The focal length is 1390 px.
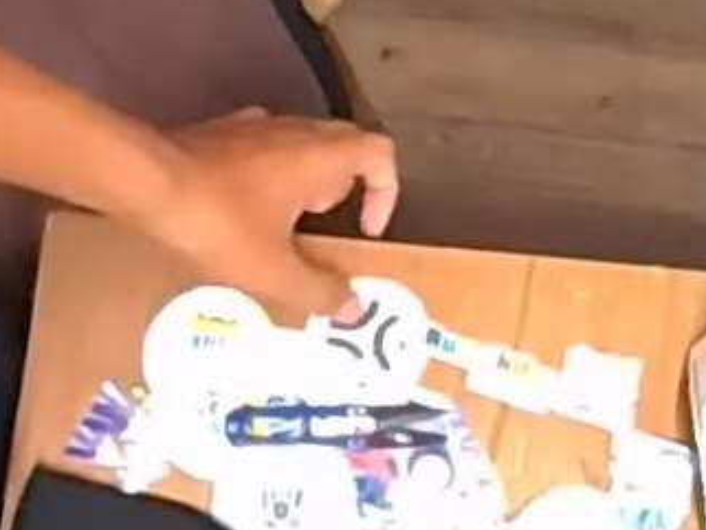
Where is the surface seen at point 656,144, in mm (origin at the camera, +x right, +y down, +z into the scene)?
(331, -132, 1507)

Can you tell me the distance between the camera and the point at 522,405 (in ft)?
2.256

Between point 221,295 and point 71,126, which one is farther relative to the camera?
point 221,295

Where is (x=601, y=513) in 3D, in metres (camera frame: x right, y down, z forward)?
(0.120, 0.120, 0.678)

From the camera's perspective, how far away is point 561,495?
2.234 feet

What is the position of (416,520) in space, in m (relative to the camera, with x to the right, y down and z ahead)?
(0.031, 0.123, 0.680)

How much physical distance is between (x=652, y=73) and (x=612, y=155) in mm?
100

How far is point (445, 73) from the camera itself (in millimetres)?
1532

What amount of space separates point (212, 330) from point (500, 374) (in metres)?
0.144

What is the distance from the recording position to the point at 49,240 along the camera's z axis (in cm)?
71.5

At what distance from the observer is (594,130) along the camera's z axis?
4.972ft

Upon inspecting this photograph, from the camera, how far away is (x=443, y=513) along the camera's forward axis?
0.680 m

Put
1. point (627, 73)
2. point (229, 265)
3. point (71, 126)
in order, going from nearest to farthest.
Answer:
point (71, 126), point (229, 265), point (627, 73)

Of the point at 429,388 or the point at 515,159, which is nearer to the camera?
the point at 429,388

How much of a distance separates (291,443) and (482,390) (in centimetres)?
9.7

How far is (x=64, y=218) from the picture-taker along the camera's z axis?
71.4 cm

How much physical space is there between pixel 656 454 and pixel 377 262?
0.165 meters

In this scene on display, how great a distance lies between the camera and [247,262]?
2.088 feet

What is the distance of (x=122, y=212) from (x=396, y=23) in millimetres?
988

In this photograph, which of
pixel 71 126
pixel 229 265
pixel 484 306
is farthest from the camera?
pixel 484 306

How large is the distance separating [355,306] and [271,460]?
0.085 m

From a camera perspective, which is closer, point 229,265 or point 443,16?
point 229,265

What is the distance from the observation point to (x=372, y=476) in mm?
683
